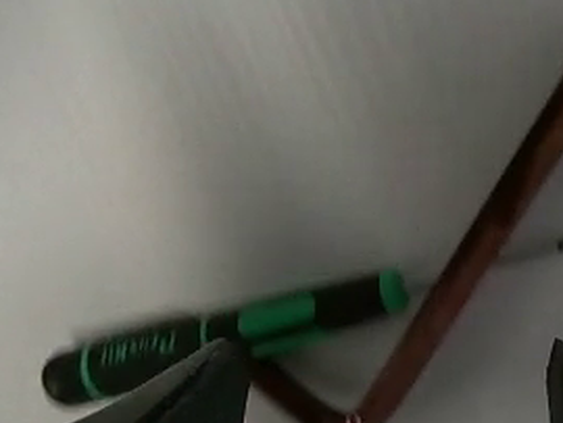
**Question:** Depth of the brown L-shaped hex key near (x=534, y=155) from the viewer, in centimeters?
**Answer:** Around 16.5 cm.

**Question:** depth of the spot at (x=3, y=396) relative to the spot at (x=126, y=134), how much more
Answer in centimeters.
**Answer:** Around 5.2 cm.

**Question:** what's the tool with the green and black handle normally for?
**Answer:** turning screws

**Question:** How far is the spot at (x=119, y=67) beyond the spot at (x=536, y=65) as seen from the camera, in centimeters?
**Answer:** Around 4.3 cm.

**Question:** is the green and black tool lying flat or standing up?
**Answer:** lying flat

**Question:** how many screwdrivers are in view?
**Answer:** There is one screwdriver.

